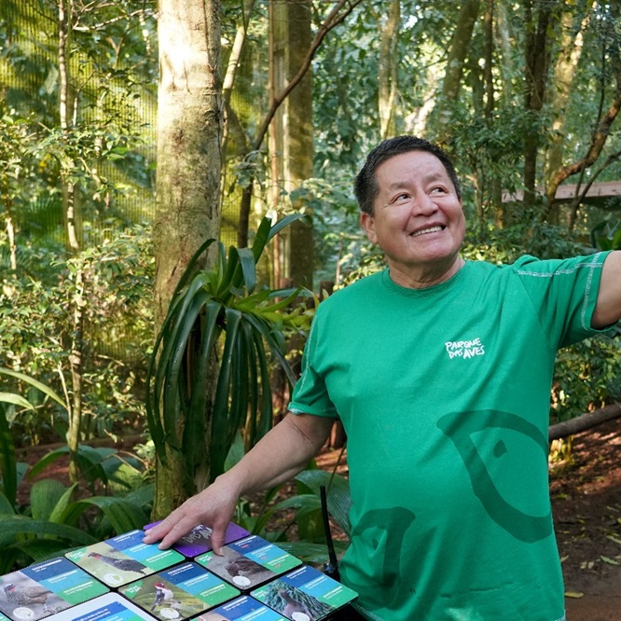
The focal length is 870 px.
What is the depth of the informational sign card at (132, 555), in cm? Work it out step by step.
Edges: (66, 554), (184, 558)
True size ~ 18.9 cm
Size in the image = sqrt((184 - 66)**2 + (558 - 554)**2) = 118 px
Distance from the camera = focal length * true size / size in the image = 870 * 18.9 / 118 = 139.3 cm
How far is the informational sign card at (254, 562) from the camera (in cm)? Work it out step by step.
Edges: (194, 558), (301, 564)
True size ~ 17.4 cm
Size in the image = sqrt((301 - 194)**2 + (564 - 558)**2) = 107 px
Distance from the camera = focal length * true size / size in the image = 870 * 17.4 / 107 = 141.5 cm
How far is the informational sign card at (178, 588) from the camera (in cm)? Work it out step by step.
Edges: (118, 589), (239, 594)
True size ~ 18.0 cm
Size in the image = sqrt((239 - 118)**2 + (594 - 589)**2) = 121 px
Distance from the camera = focal length * true size / size in the image = 870 * 18.0 / 121 = 129.4 cm
